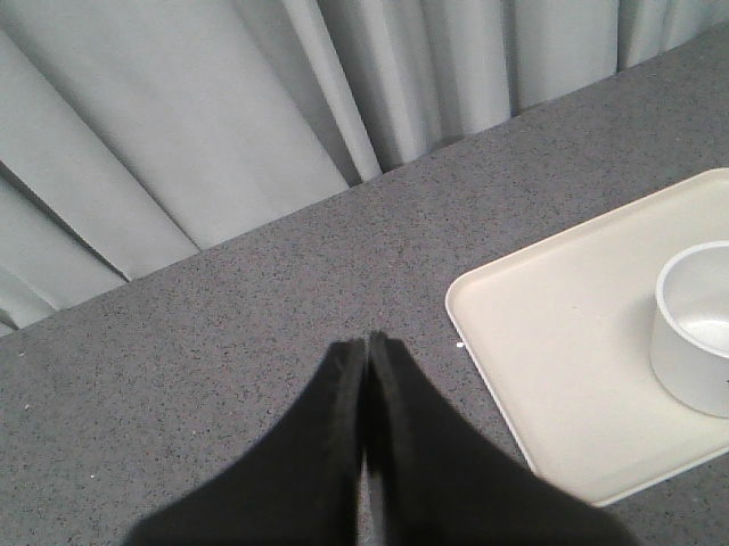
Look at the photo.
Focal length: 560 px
The spot at pixel (701, 436) is at a depth of 15.1 inches.
In this image, the depth of the spot at pixel (712, 328) is roughly 16.4 inches.
Between the spot at pixel (560, 114) and the spot at pixel (649, 200), the distance is 6.6 inches.
The camera is separated from the spot at pixel (401, 23) by 22.2 inches.
